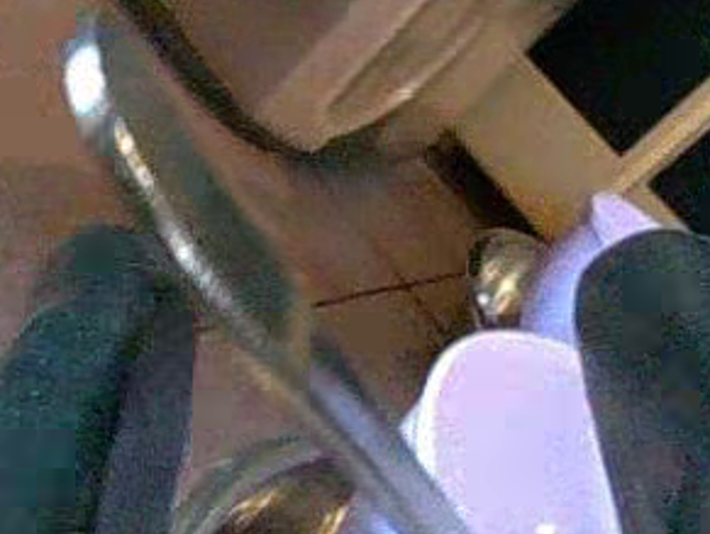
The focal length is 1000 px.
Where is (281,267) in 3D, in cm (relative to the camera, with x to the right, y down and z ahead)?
(-0.6, 0.0, 7.5)

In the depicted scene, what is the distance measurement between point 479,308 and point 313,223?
0.188 ft

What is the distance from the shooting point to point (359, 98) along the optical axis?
300mm

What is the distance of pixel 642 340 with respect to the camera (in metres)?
0.09

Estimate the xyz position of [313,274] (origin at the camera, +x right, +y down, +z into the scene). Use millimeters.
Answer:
(-12, 2, 285)

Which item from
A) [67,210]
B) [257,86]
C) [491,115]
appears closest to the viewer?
[67,210]

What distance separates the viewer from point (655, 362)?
0.278 feet

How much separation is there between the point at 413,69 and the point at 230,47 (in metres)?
0.06

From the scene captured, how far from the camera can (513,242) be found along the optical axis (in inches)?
12.95

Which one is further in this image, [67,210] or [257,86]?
[257,86]

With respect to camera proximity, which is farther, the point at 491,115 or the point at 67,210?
the point at 491,115

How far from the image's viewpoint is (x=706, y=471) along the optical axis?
73 mm

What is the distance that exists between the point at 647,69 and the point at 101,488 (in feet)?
1.15

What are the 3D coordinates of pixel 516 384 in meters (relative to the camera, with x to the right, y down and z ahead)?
(0.028, 0.021, 0.176)

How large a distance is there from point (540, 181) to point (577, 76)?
44 mm

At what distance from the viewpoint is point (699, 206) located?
376 millimetres

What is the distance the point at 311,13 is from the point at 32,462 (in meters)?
0.24

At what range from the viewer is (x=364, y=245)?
12.64 inches

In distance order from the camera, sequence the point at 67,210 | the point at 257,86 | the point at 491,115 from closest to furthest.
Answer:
the point at 67,210 → the point at 257,86 → the point at 491,115

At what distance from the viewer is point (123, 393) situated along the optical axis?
0.07m

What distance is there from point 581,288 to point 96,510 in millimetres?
60

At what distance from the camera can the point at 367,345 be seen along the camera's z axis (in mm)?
279
